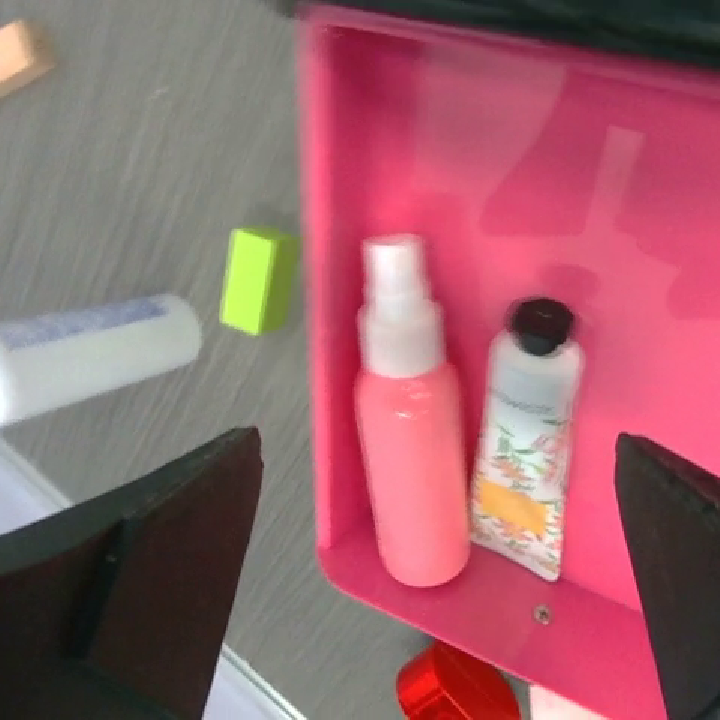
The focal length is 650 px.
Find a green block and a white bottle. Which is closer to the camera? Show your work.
Green block: pixel (263, 255), depth ≈ 31.7 cm
White bottle: pixel (3, 371), depth ≈ 26.4 cm
Comparison: 26.4 < 31.7
Closer to the camera: white bottle
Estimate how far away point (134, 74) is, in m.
0.35
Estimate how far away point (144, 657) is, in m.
0.09
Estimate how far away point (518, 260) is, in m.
0.17
